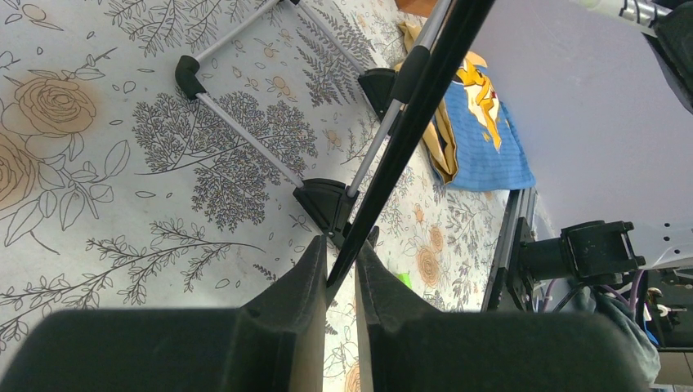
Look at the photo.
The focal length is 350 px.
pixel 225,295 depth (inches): 7.3
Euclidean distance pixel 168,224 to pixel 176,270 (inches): 0.9
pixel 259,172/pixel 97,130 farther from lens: pixel 259,172
